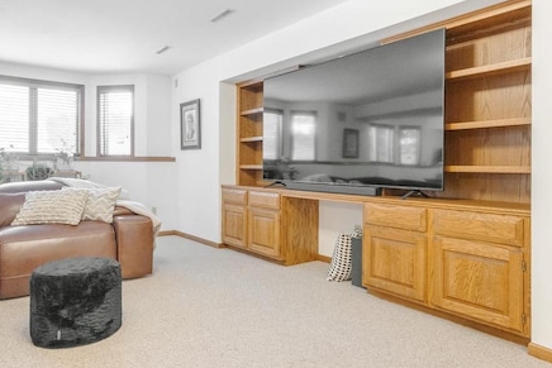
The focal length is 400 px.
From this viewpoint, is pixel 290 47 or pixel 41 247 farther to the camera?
pixel 290 47

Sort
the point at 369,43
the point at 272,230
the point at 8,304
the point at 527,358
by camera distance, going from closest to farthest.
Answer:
the point at 527,358 < the point at 8,304 < the point at 369,43 < the point at 272,230

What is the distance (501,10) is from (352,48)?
1236 mm

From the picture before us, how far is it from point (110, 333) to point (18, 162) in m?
4.03

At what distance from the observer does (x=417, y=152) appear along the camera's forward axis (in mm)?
2936

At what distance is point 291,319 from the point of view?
2.74 m

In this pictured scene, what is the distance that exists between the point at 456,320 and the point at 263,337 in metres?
1.30

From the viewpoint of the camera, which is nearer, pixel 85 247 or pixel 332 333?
pixel 332 333

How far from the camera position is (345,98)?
3.47m

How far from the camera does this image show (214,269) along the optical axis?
4002 millimetres

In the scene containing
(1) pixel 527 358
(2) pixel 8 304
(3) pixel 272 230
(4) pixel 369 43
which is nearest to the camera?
(1) pixel 527 358

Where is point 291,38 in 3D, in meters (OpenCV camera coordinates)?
(0.15, -1.44, 3.87)

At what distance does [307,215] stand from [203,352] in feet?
7.75

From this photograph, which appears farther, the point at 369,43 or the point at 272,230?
the point at 272,230

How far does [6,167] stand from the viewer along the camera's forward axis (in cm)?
501

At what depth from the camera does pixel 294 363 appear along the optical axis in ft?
6.96

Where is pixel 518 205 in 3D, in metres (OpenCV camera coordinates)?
(1.52, 0.13, 2.67)

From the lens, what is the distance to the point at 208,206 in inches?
208

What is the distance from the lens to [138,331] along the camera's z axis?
2436mm

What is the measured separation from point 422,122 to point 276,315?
5.57 ft

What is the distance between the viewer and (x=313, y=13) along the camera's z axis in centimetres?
358

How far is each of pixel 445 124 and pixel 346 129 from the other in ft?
2.89

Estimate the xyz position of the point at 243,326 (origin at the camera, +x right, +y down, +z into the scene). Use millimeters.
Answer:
(-215, 909, 2575)
